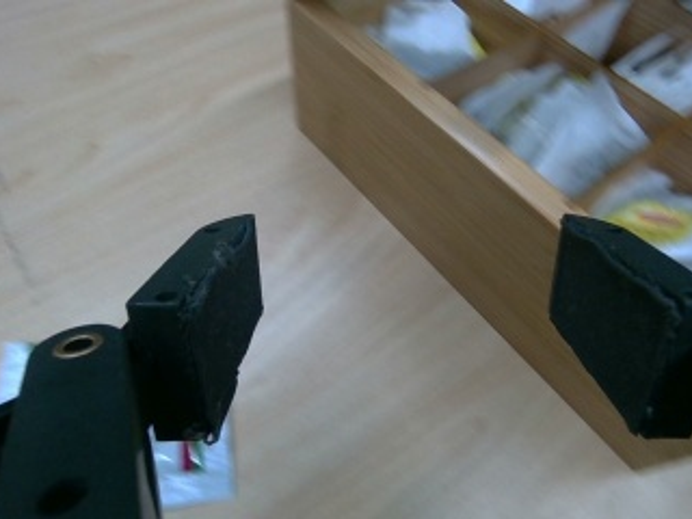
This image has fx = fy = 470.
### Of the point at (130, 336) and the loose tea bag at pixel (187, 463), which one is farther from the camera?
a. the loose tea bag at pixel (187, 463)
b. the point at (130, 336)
a

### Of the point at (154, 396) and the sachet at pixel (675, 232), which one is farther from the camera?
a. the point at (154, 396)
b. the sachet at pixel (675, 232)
b

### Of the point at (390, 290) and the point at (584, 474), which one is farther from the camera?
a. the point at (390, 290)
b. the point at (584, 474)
a

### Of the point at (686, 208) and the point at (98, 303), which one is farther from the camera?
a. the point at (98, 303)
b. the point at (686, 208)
a

